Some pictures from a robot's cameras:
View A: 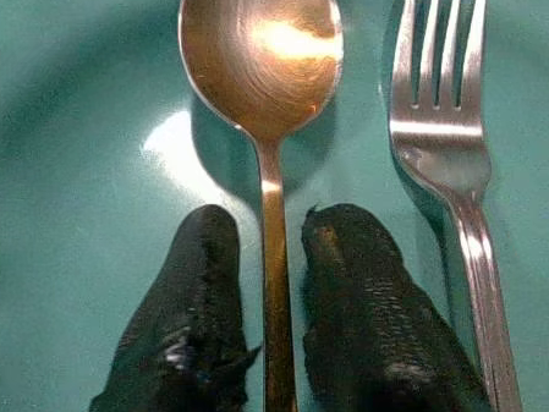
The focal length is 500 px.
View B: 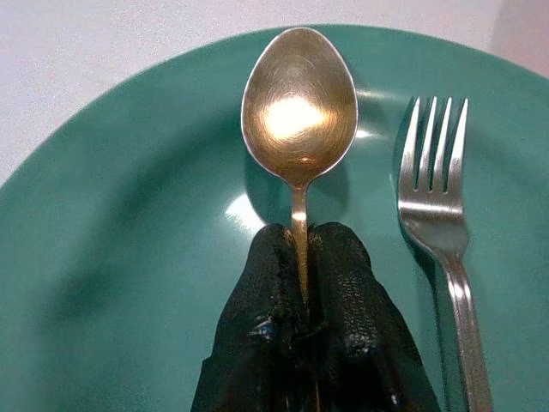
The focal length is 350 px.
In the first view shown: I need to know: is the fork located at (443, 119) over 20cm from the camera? no
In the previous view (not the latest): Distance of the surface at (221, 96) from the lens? 10.3cm
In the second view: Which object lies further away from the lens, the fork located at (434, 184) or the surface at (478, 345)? the fork located at (434, 184)
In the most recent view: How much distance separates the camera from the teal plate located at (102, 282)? 10.1cm
